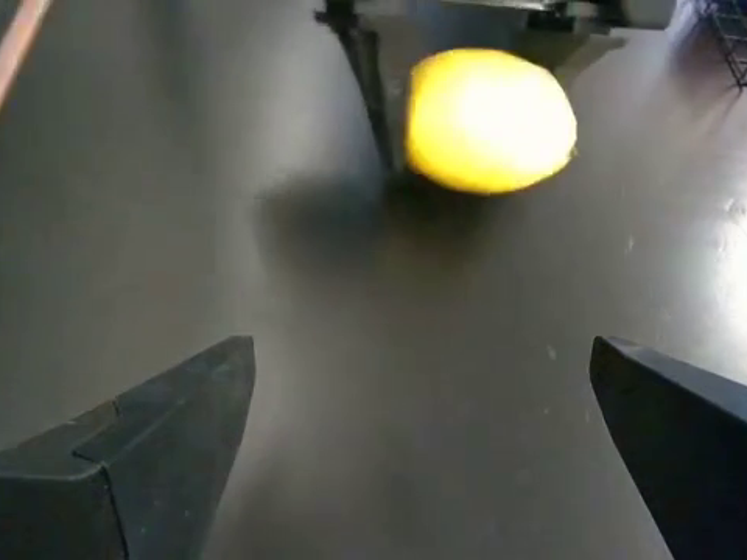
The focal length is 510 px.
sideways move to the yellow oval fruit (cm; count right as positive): 2.9
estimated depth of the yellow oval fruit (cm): 21.0
